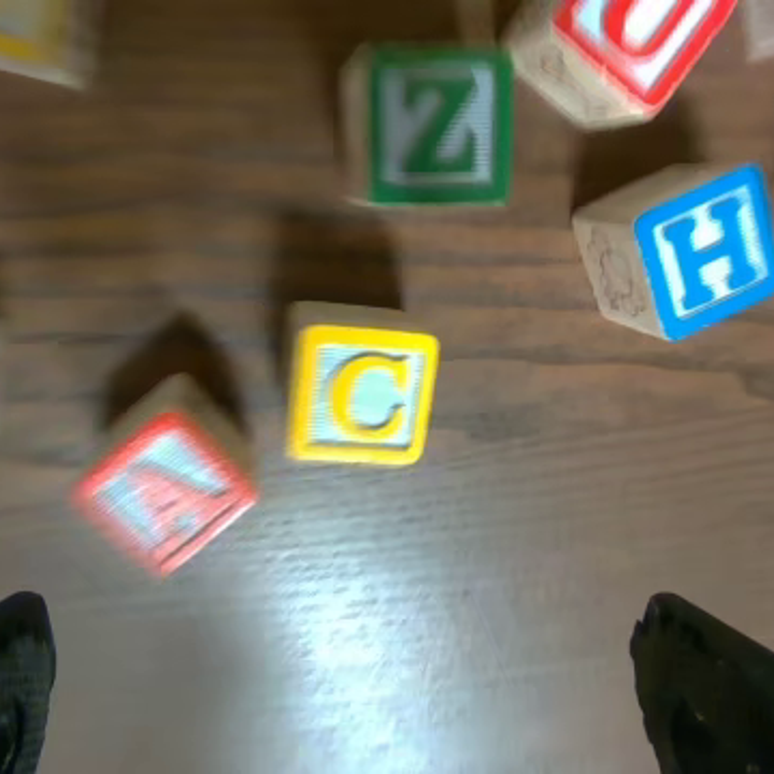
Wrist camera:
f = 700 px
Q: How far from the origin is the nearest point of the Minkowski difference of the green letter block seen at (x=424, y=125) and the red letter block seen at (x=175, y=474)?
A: 55 millimeters
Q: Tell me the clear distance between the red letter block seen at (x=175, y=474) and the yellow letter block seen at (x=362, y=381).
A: 9 millimeters
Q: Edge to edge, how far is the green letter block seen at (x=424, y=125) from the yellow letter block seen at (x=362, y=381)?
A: 24 millimeters
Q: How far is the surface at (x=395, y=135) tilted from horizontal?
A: 4 deg
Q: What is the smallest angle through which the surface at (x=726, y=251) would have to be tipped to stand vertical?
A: 89 deg
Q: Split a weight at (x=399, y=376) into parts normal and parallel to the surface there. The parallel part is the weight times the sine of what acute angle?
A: 2 deg
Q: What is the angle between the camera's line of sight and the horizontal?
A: 70 deg
